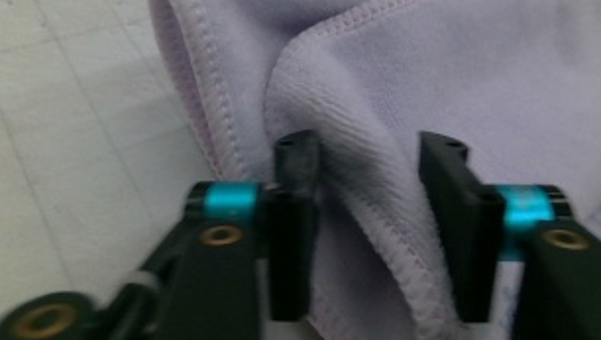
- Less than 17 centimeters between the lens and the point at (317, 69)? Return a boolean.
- true
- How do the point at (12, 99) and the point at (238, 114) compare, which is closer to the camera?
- That would be the point at (238, 114).
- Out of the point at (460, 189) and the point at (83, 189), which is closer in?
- I'd say the point at (460, 189).
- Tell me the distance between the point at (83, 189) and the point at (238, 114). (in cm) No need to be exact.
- ~4 centimeters
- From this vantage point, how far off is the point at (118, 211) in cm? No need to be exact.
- 11 centimeters or so.
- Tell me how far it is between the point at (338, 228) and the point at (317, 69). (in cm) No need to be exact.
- About 4 centimeters, straight-line.
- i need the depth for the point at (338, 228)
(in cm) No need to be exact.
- Approximately 9 centimeters.
